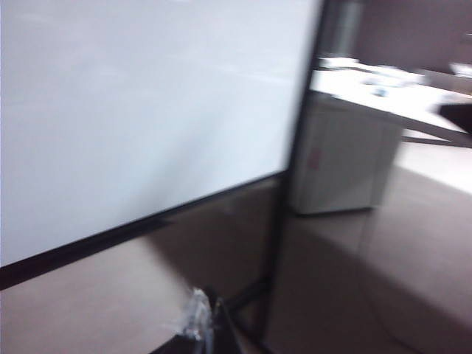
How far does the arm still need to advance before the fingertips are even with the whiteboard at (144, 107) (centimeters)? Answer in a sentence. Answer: Only counting the approach direction, the whiteboard at (144, 107) is forward of the fingertip plane by 38.7 centimeters.
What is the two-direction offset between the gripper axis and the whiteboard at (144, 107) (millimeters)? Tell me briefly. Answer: Move the gripper 129 millimeters left and 60 millimeters down.
